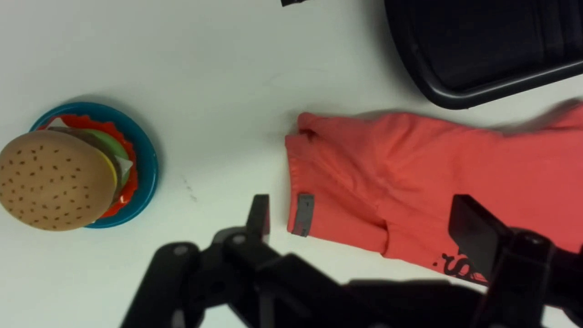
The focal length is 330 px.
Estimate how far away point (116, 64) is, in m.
0.258
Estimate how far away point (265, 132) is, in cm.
27.4
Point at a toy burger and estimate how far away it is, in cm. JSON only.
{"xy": [59, 182], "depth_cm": 20.1}
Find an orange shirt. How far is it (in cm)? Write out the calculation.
Position in the image: (433, 177)
Edge pixels: (433, 118), (440, 272)
Apparent span = √((440 - 433)² + (272 - 118)²) = 154 px
Actual span ≈ 13.2 cm
Depth = focal length · actual span / apparent span = 330 · 13.2 / 154 = 28.3 cm
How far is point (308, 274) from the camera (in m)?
0.091
